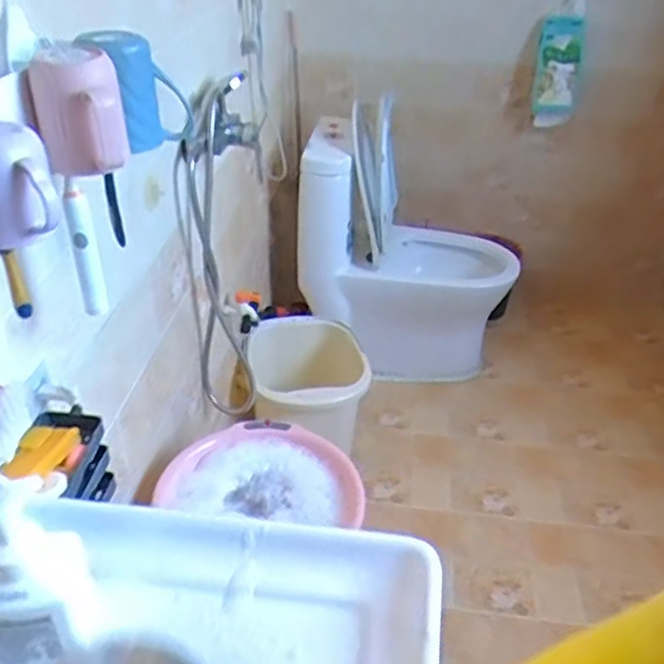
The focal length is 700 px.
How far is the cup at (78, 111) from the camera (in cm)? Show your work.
Opposite edges: (65, 44), (91, 176)
True size ≈ 12.4 cm
Apparent size = √((91 - 65)² + (176 - 44)²) = 135 px
Depth = focal length × true size / apparent size = 700 × 12.4 / 135 = 64.3 cm
